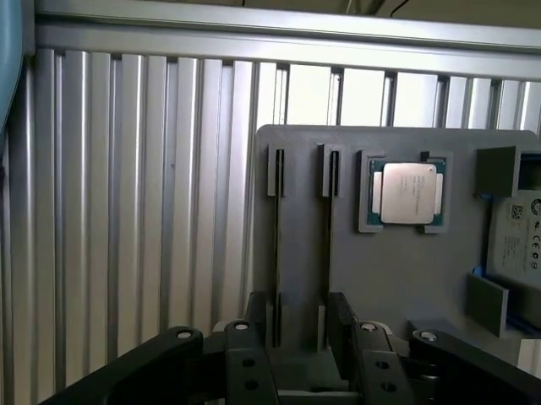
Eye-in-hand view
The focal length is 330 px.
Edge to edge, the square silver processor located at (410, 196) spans 0.04 m.
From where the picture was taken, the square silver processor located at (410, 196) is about 0.23 m away.
